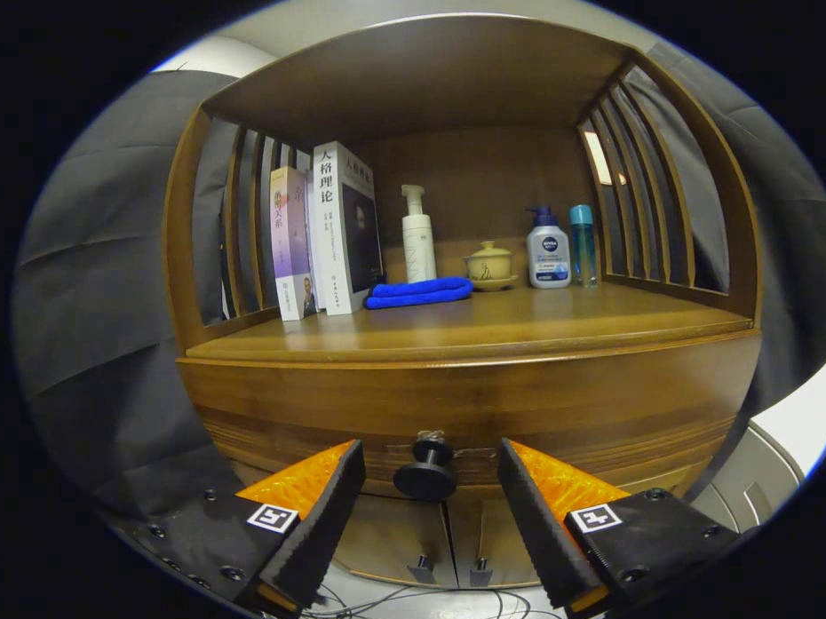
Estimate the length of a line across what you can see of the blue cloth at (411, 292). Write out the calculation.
Physical span ≈ 13.5 cm
Edges: (368, 298), (473, 286)
Span in the image = sqrt((473 - 368)^2 + (298 - 286)^2) = 106 px
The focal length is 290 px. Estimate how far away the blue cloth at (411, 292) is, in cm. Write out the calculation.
Distance from the camera = focal length * physical span / span in the image = 290 * 13.5 / 106 = 36.9 cm
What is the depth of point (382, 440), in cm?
18.6
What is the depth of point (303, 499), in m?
0.083
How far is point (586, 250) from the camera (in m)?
0.380
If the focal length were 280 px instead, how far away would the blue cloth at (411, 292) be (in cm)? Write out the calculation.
Distance from the camera = focal length * physical span / span in the image = 280 * 13.5 / 106 = 35.7 cm
